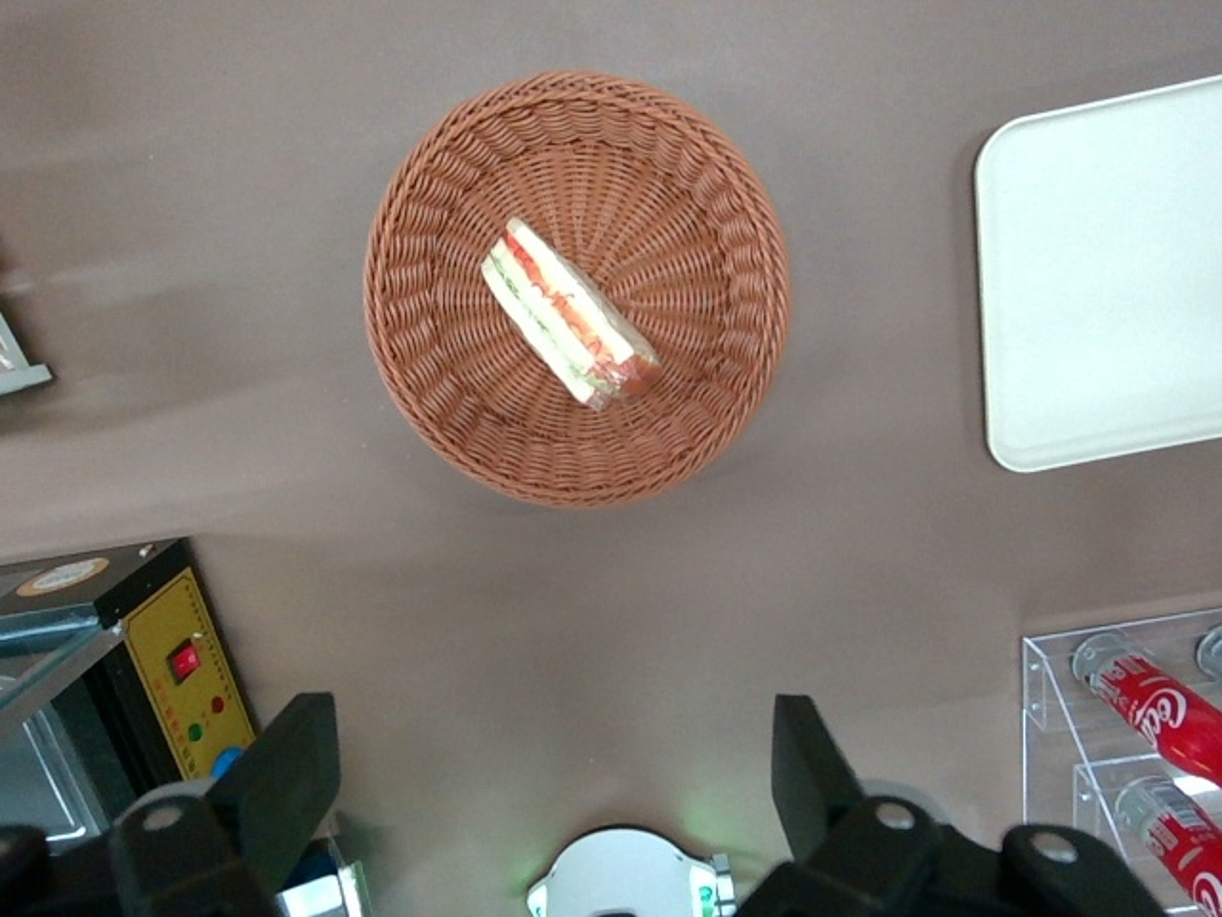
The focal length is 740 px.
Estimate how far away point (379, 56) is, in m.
0.509
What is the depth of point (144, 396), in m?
0.585
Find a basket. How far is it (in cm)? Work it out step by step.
Location: (461, 230)
Edges: (576, 73), (576, 505)
Size in the image = 505 - 73 = 432 px
Actual size ~ 28.9 cm
Distance from the camera = focal length * actual size / size in the image = 740 * 28.9 / 432 = 49.5 cm
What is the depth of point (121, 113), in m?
0.521
